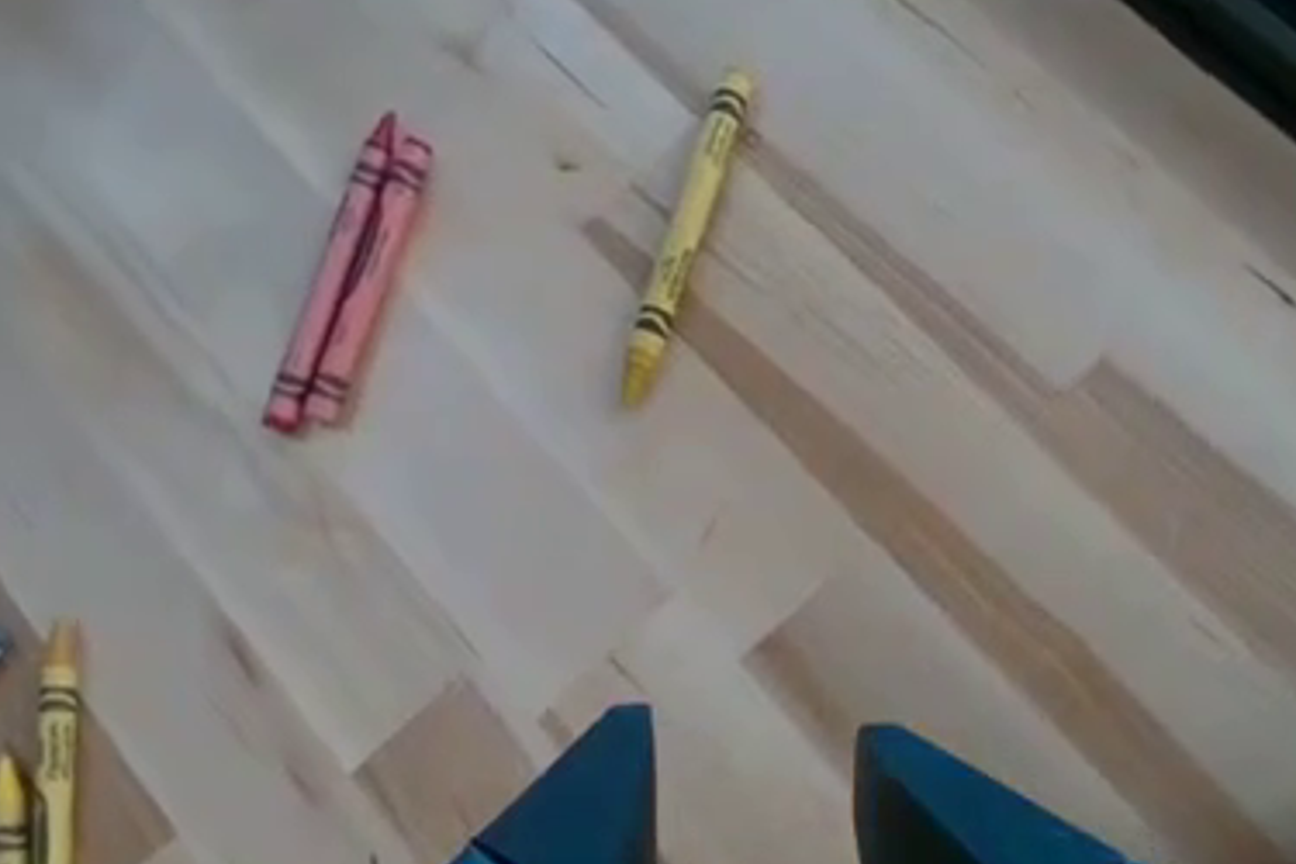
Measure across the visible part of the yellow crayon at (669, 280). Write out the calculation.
Real span: about 9.1 cm
Endpoints: (626, 406), (742, 74)
Apparent span = sqrt((742 - 626)^2 + (406 - 74)^2) = 352 px
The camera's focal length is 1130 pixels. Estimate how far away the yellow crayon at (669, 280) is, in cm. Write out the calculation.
Depth = focal length * real span / apparent span = 1130 * 9.1 / 352 = 29.2 cm
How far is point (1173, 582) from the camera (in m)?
0.258
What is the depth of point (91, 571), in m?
0.299
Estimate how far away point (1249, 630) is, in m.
0.254
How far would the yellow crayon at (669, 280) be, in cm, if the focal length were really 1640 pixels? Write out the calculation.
Depth = focal length * real span / apparent span = 1640 * 9.1 / 352 = 42.4 cm
